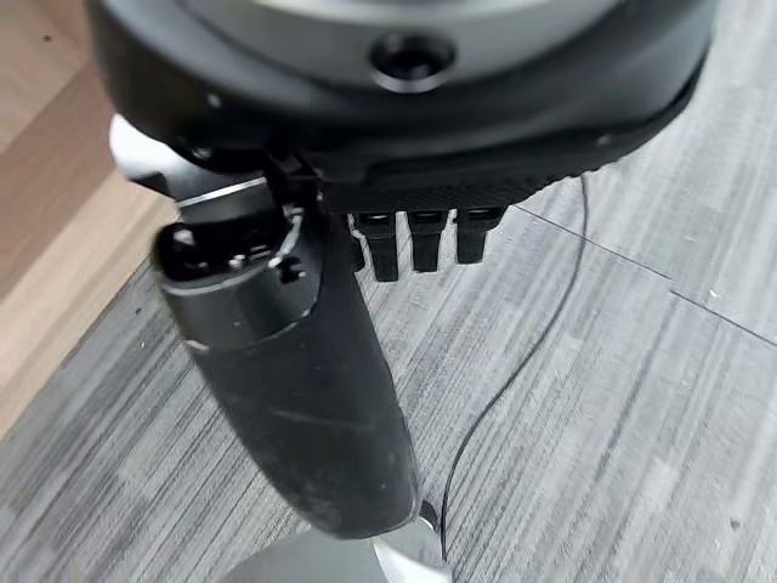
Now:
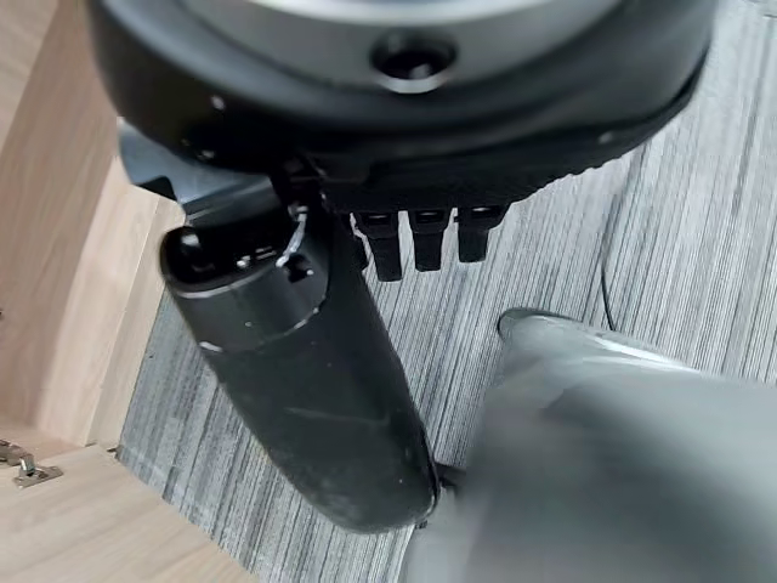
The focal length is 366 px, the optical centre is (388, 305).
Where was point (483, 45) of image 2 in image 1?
on the gripper
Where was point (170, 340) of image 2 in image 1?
[33, 429]
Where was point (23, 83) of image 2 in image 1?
out of view
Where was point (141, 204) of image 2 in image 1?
[52, 296]
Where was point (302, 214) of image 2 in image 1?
on the gripper
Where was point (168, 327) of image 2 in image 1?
[36, 414]
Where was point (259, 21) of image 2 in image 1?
on the gripper
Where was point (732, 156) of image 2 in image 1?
[604, 426]
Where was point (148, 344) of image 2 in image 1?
[10, 426]
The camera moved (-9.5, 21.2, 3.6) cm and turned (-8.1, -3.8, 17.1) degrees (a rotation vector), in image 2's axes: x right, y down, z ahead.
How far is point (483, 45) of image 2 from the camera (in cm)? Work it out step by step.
In image 1: it moves with the camera, so can't triangulate
Depth ≈ 4.2 cm
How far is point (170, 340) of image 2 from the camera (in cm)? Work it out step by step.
In image 1: (33, 429)
Lens distortion: small
Without the rotation = (33, 429) rotated by (8.1, 3.8, -17.1) degrees = (132, 453)
Shift in y = 453 - 340 = 113 px
Pixels from centre = 453 - 305 = 148 px
Depth = (focal length · move down - pixels from centre · move ahead) / shift = (366 · 21.2 - 148 · 3.6) / 113 = (7759.2 - 532.8) / 113 = 7226.4 / 113 = 64.0 cm
